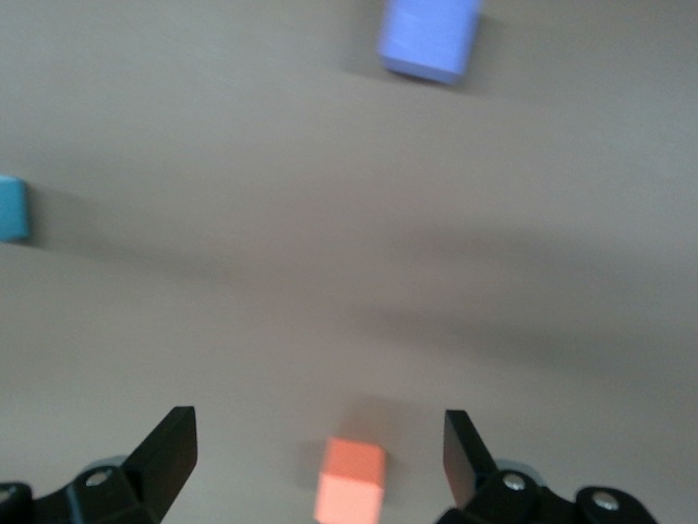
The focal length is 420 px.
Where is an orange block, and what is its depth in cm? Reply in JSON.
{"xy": [351, 480], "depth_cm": 43.1}
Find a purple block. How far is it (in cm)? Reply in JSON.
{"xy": [431, 37], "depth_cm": 30.5}
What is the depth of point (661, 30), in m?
0.342
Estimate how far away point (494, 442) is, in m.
0.466
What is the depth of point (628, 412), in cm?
44.0
